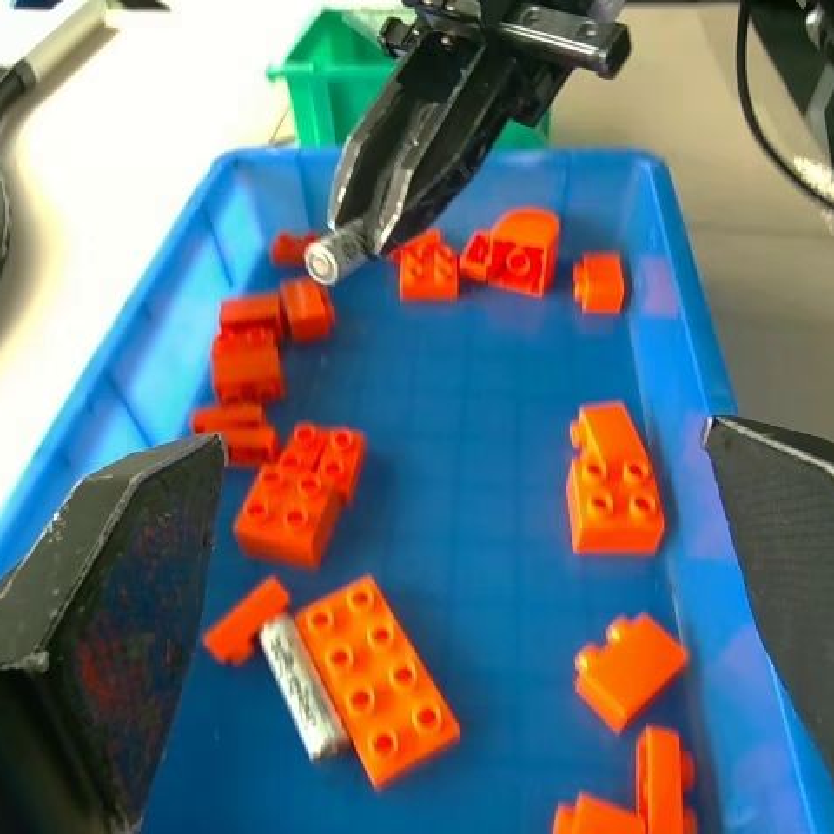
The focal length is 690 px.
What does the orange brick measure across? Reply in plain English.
The true width of the orange brick is 3.0 cm.

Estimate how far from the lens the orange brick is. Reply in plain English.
The z-distance from the camera to the orange brick is 21.9 cm.

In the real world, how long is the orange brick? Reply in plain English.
At full length, the orange brick measures close to 6.2 cm.

